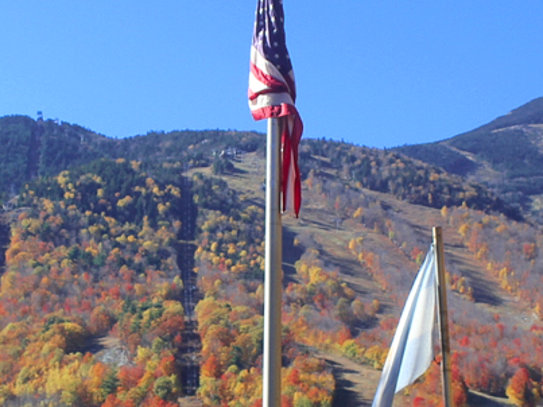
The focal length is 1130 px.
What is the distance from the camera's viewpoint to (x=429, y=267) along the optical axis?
1114 centimetres

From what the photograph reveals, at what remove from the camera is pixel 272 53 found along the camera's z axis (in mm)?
9380

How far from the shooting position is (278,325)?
808cm

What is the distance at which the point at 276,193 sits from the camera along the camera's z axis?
8748 millimetres

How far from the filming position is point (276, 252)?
853 centimetres

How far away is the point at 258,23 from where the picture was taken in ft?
31.6
